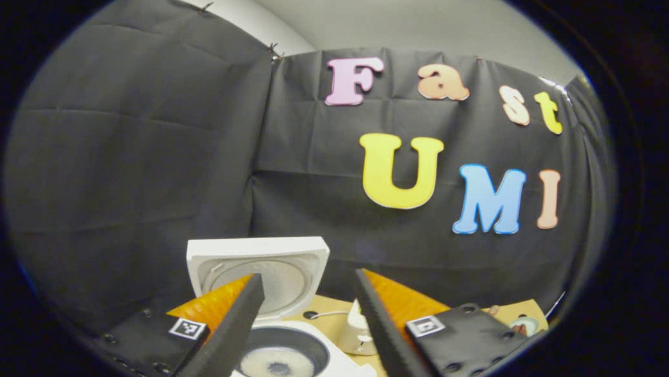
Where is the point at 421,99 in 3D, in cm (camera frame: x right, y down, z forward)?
(41.3, -45.2, 79.3)

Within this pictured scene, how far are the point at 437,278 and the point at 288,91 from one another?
1.263 meters

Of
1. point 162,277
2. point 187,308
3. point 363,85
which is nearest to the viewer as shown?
point 187,308

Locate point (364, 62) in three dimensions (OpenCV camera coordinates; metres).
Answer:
(0.177, -0.729, 0.858)

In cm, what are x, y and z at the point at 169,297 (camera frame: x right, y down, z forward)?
(-68.9, 55.3, 54.3)

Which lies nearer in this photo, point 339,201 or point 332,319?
point 332,319

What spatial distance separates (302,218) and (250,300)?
81.8 centimetres

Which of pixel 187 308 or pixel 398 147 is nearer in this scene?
pixel 187 308

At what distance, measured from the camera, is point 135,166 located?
444mm

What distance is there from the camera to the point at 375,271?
83.4cm

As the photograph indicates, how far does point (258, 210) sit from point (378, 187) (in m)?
0.594

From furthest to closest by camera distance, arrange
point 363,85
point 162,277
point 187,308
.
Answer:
point 363,85 → point 162,277 → point 187,308

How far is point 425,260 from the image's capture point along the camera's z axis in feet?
2.534

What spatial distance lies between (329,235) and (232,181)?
525 mm

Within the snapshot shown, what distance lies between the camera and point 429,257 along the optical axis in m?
0.768

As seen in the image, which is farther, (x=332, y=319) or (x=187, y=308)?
(x=332, y=319)

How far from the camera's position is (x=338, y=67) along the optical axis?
0.891 meters

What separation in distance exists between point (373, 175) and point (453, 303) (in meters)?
0.811

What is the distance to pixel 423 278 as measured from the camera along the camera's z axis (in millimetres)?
769

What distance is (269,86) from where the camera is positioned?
3.188 feet

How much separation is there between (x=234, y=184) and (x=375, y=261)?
0.751m

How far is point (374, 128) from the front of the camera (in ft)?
2.792

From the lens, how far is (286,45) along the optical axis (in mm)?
1563
